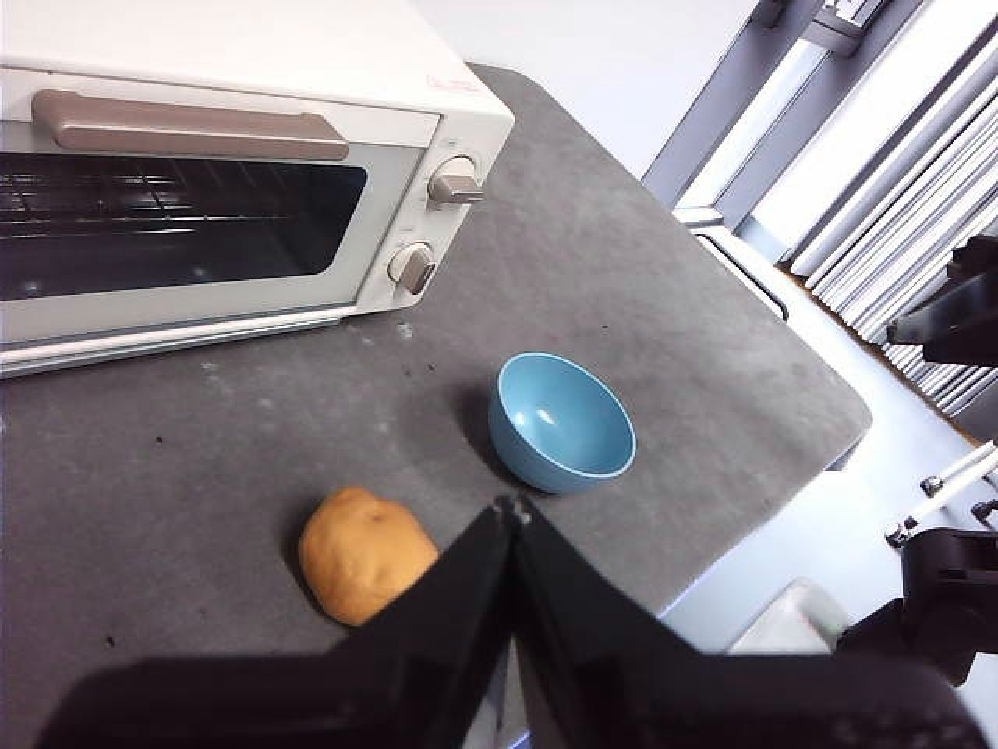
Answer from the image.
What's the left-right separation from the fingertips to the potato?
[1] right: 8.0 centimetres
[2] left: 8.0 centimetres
2
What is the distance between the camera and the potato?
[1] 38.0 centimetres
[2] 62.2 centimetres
1
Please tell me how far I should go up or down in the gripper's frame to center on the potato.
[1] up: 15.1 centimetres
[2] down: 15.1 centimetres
2
